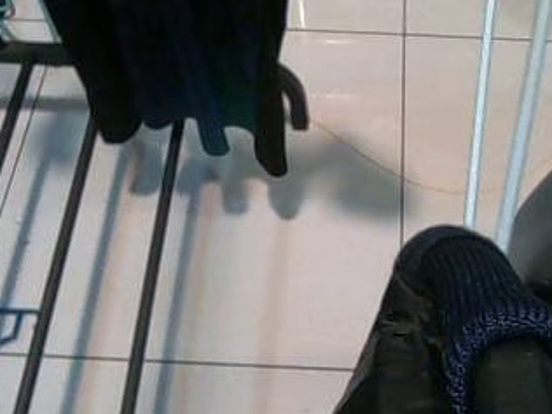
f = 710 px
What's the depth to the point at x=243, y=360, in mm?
869 mm
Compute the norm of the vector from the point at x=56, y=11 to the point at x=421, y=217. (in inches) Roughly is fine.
21 in
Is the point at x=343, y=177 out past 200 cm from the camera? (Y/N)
N
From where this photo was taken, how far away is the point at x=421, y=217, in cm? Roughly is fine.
96 cm
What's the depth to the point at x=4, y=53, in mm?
953 mm
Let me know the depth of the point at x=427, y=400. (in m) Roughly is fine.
0.07 m
